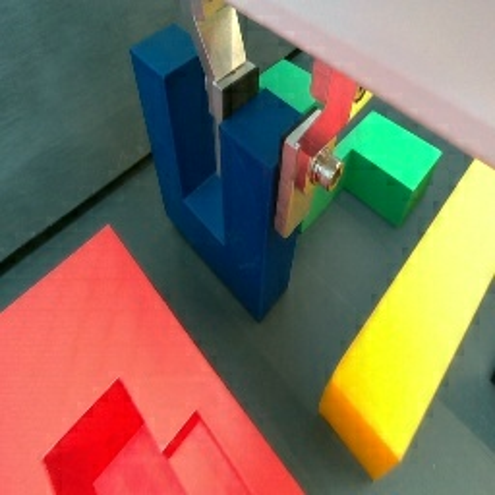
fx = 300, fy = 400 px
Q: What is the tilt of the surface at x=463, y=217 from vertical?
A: 90 deg
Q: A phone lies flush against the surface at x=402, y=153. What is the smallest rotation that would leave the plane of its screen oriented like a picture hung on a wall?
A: 90 deg
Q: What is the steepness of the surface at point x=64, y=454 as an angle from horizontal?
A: 90 deg
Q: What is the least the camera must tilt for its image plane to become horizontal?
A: 39 deg
